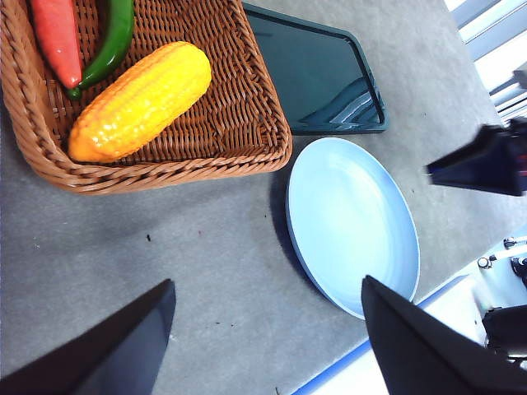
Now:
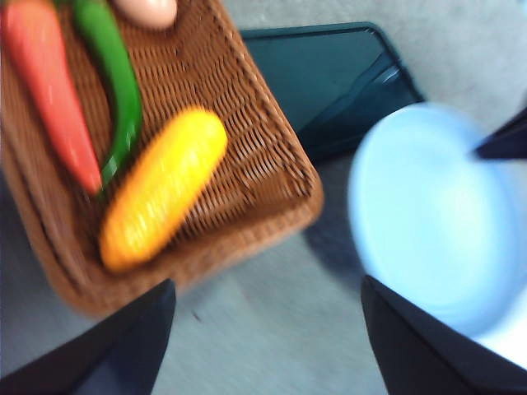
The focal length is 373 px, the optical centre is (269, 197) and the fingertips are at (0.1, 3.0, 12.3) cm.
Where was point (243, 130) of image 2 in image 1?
[226, 79]
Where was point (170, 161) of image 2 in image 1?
[156, 74]
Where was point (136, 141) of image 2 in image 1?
[120, 60]
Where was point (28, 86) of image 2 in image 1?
out of view
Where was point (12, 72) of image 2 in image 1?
out of view
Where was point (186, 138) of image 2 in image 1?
[175, 62]
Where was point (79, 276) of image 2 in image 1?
[53, 145]
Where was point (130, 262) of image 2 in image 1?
[99, 153]
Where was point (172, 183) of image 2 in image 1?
[154, 94]
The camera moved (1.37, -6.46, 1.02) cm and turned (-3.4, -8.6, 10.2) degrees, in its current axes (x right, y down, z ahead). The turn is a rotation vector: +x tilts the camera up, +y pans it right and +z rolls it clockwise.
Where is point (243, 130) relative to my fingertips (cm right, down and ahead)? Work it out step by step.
Match in image 1: (226, 79)
Lens distortion: small
Corrected for the turn = (226, 79) rotated by (3.4, 8.6, -10.2) degrees = (259, 60)
Parallax in y = 60 − 130 = -70 px
Pixels from centre = 60 − 197 = -137 px
Depth = (focal length × move down − pixels from centre × move ahead) ÷ parallax = (373 × (-6.46) − (-137) × 1.02) ÷ (-70) = (-2409.58 − (-139.74)) ÷ (-70) = -2269.84 ÷ (-70) = 32.4 cm
Right of the camera = (x − centre x) × depth ÷ focal length = (243 − 269) × 32.4 ÷ 373 = -2.3 cm
Down from the camera = (y − centre y) × depth ÷ focal length = (130 − 197) × 32.4 ÷ 373 = -5.8 cm
Offset = (right, down, depth) − fingertips = (-2.3, -5.8, 32.4) − (0.1, 3.0, 12.3) = (-2.4, -8.8, 20.1) cm
Is that point where the fingertips would close? no
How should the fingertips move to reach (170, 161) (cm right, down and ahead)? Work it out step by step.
Match in image 1: (156, 74)
Lens distortion: small
Corrected for the turn = (156, 74) rotated by (3.4, 8.6, -10.2) degrees = (192, 71)
Parallax in y = 71 − 161 = -90 px
Pixels from centre = 71 − 197 = -126 px
Depth = (focal length × move down − pixels from centre × move ahead) ÷ parallax = (373 × (-6.46) − (-126) × 1.02) ÷ (-90) = (-2409.58 − (-128.52)) ÷ (-90) = -2281.06 ÷ (-90) = 25.3 cm
Right of the camera = (x − centre x) × depth ÷ focal length = (170 − 269) × 25.3 ÷ 373 = -6.7 cm
Down from the camera = (y − centre y) × depth ÷ focal length = (161 − 197) × 25.3 ÷ 373 = -2.4 cm
Offset = (right, down, depth) − fingertips = (-6.7, -2.4, 25.3) − (0.1, 3.0, 12.3) = (-6.8, -5.4, 13.0) cm
Is that point where the fingertips would close? no
